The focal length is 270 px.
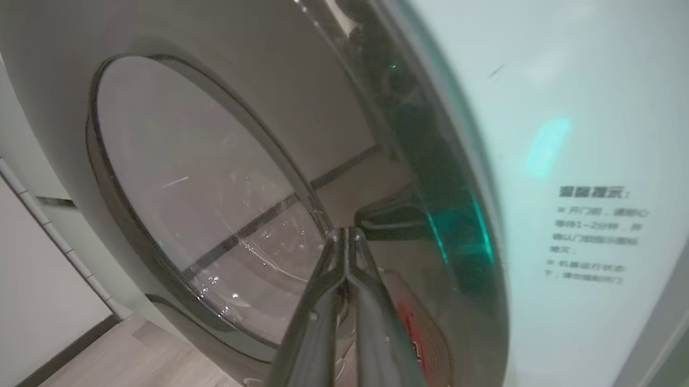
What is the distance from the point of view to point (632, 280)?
0.420ft

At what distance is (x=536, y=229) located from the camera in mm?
135

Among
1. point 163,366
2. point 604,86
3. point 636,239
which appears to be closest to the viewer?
point 604,86

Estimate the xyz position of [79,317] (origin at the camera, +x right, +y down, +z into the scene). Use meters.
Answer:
(-0.928, 0.352, 0.873)

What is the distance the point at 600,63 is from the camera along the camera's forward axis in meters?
0.094

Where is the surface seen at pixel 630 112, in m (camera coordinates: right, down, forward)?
(0.111, -0.041, 0.097)

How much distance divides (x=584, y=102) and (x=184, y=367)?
94.3 cm

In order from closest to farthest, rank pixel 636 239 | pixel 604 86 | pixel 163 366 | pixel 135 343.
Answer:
pixel 604 86 < pixel 636 239 < pixel 163 366 < pixel 135 343

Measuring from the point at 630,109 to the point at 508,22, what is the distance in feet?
0.191

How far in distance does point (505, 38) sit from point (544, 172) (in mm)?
61

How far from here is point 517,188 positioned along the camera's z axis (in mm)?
129

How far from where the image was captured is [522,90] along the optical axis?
10.9 cm

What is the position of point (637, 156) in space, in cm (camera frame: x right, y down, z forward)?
(12.0, -2.5, 10.3)

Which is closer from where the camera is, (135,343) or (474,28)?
(474,28)

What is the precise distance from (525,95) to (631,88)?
3.6cm

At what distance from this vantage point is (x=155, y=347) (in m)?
0.803

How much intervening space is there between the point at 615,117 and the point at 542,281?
0.292ft

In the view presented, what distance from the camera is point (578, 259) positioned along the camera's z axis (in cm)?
13.3

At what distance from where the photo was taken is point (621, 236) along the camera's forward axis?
120 millimetres

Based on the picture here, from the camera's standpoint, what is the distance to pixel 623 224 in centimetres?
11.7

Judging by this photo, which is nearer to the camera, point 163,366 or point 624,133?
point 624,133

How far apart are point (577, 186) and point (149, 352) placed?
106.9cm
